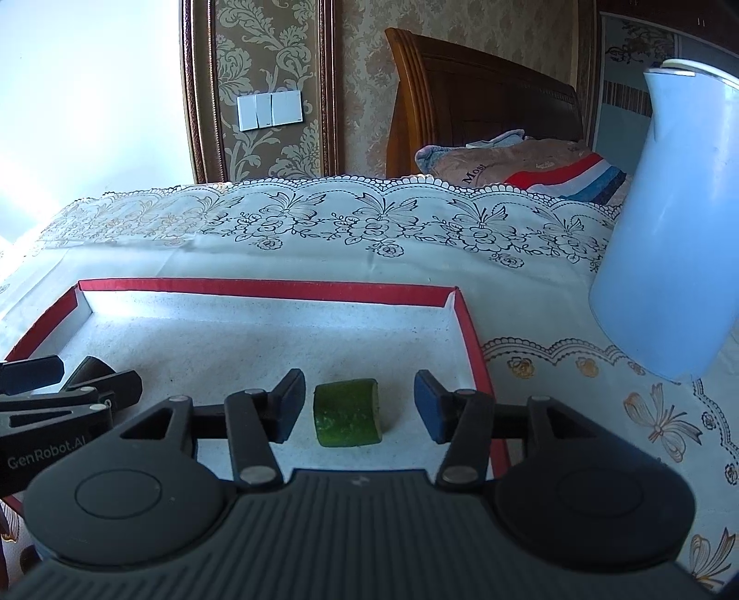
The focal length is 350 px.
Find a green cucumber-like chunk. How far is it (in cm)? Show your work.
Location: (347, 413)
Edge pixels: (313, 416), (379, 411)
Span in the image = sqrt((379 - 313)^2 + (416 - 411)^2) = 66 px
Physical span ≈ 2.9 cm
Depth = focal length * physical span / span in the image = 350 * 2.9 / 66 = 15.4 cm
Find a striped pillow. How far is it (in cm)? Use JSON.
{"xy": [553, 173], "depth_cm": 102.7}
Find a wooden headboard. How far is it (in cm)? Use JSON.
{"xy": [476, 102], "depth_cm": 111.0}
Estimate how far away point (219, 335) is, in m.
0.226
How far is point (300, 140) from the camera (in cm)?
85.9
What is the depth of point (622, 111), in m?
2.145
